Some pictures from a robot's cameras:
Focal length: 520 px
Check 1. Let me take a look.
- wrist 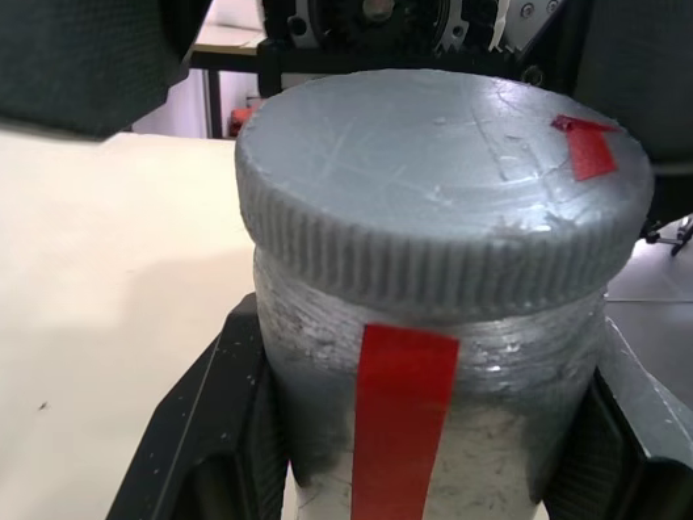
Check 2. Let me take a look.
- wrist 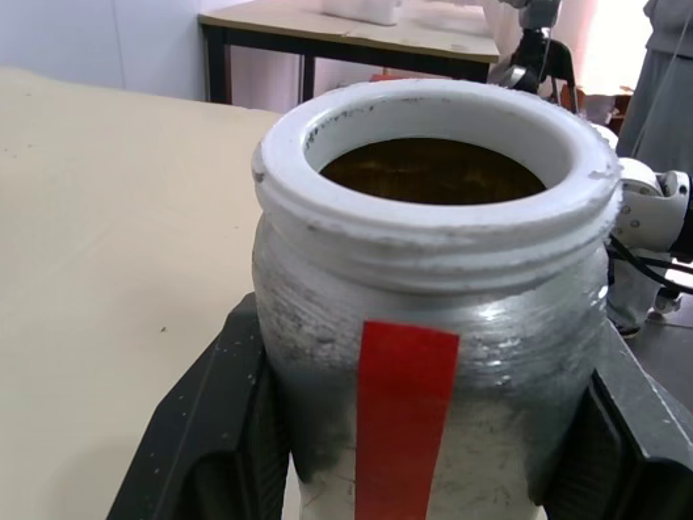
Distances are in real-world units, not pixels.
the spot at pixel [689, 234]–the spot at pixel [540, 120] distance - 0.34 m
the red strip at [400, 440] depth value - 0.06 m
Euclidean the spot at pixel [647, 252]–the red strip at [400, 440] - 0.37 m
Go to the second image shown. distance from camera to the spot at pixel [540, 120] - 0.07 m
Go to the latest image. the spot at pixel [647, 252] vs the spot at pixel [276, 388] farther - the spot at pixel [647, 252]
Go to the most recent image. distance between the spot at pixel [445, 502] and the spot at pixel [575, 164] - 0.04 m
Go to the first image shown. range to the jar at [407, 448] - 0.06 m
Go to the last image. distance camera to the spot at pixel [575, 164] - 0.06 m
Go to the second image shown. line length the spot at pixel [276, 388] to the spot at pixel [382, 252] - 0.03 m
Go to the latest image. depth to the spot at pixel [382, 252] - 0.05 m
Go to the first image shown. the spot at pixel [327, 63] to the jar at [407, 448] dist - 0.10 m
